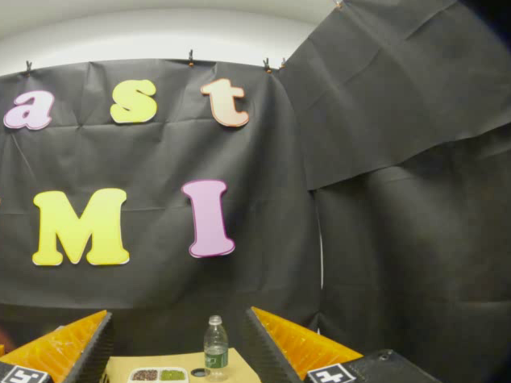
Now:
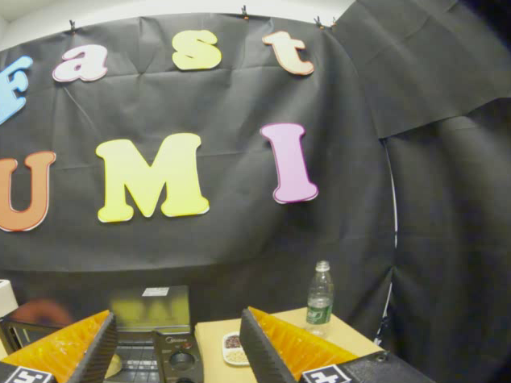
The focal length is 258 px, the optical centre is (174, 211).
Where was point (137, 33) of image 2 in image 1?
[83, 81]
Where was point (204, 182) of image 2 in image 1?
[126, 235]
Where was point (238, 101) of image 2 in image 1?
[167, 157]
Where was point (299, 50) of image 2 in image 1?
[237, 99]
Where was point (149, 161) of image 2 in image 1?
[78, 214]
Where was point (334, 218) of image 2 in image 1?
[255, 269]
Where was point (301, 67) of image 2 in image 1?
[235, 118]
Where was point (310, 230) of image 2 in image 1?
[229, 280]
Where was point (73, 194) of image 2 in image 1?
[13, 237]
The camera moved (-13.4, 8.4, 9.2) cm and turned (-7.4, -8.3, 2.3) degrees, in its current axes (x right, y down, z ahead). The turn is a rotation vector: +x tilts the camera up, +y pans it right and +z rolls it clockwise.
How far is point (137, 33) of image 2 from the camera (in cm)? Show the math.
Match in image 1: (83, 81)
Lens distortion: too large to triangulate
Depth ≈ 85.8 cm
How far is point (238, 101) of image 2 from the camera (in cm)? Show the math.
Match in image 1: (167, 157)
Lens distortion: too large to triangulate
Depth ≈ 81.2 cm
